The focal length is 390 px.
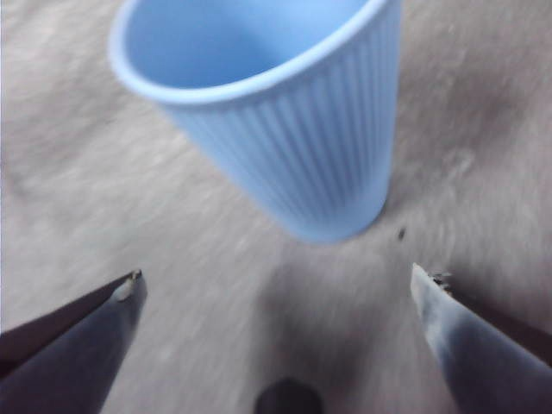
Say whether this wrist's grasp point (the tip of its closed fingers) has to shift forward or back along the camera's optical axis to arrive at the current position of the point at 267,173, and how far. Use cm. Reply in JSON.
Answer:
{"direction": "back", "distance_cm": 1.7}

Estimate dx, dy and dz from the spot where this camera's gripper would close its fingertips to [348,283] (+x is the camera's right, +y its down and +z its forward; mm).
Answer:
(28, 7, 32)

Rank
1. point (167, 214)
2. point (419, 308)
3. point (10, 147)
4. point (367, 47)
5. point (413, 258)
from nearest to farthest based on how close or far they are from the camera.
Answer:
point (367, 47), point (419, 308), point (413, 258), point (167, 214), point (10, 147)

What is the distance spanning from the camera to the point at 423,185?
0.178 m

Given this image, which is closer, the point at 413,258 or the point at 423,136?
the point at 413,258

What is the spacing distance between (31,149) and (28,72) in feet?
0.366

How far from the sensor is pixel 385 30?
93 millimetres

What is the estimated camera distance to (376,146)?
0.413ft

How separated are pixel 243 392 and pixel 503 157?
0.491 feet

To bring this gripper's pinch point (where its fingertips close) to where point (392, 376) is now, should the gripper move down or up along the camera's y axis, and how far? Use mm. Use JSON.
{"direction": "down", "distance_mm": 37}

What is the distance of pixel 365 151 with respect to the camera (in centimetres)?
12.1

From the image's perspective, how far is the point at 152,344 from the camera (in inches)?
7.05

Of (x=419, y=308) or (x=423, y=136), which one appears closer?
(x=419, y=308)

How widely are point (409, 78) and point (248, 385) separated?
0.173 meters

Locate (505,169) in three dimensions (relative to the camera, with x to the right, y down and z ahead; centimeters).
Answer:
(9.7, -1.6, 17.0)

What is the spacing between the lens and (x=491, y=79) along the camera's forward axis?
196mm

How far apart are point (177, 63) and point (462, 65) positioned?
0.500ft

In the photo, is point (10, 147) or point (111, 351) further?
point (10, 147)

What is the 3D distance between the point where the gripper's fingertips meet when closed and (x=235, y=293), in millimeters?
53

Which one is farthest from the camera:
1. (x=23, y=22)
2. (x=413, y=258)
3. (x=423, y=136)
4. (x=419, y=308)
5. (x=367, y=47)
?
(x=23, y=22)

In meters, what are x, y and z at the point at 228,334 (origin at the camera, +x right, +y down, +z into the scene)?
(-0.024, 0.056, 0.170)

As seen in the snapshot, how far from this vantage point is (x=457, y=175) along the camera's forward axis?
17.6cm

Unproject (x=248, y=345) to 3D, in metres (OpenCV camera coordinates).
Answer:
(-0.014, 0.059, 0.165)

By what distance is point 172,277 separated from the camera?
0.638 ft

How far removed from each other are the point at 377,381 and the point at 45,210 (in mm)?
222

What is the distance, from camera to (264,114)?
91 millimetres
